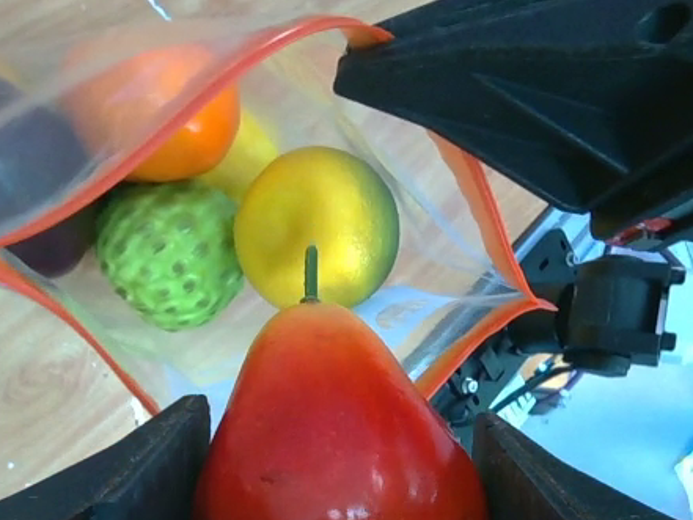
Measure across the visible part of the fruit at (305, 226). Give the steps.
Real size ≈ 7.1 cm
Edge pixels: (234, 228), (398, 224)
Size in pixels = √((398 − 234)² + (228 − 224)²) = 164 px
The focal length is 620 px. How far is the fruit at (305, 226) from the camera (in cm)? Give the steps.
Distance from the camera = focal length × real size / size in pixels = 620 × 7.1 / 164 = 26.8 cm
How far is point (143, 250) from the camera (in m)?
0.272
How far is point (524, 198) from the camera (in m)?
0.571
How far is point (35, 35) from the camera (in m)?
0.337
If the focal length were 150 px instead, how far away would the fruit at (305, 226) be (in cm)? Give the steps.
Distance from the camera = focal length × real size / size in pixels = 150 × 7.1 / 164 = 6.5 cm
